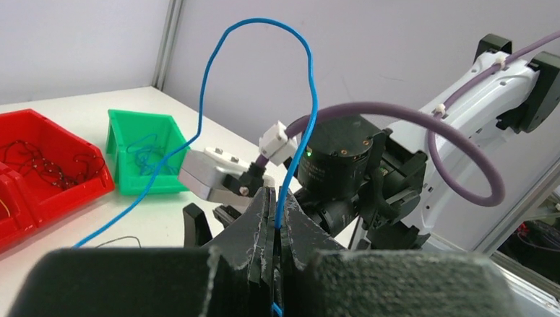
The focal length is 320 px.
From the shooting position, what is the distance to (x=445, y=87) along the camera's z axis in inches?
27.50

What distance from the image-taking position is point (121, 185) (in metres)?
0.48

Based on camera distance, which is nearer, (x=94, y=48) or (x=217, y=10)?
(x=94, y=48)

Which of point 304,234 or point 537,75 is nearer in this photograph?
point 304,234

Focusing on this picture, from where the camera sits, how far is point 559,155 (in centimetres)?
64.0

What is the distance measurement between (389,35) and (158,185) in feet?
1.92

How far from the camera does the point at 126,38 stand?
78.4cm

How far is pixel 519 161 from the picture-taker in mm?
669

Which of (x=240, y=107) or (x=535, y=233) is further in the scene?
(x=535, y=233)

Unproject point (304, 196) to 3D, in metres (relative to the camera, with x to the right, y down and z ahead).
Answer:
(0.021, 0.033, 0.272)

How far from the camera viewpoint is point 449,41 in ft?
2.19

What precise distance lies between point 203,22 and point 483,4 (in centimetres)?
67.0

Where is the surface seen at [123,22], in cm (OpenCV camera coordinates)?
(-38.1, -32.9, 75.2)

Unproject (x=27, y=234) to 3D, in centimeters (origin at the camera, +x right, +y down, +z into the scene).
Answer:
(-29.8, 9.0, 36.6)

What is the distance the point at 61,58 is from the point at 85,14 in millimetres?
106

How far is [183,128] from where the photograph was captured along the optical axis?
786 mm

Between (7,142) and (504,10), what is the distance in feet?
2.99

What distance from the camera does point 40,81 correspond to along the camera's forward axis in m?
0.66

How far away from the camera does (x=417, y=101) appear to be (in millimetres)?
730

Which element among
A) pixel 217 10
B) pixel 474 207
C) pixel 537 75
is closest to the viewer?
pixel 537 75

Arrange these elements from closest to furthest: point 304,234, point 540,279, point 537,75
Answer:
point 304,234 → point 537,75 → point 540,279

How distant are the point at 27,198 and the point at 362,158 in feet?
1.27

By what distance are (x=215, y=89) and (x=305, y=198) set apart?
711mm
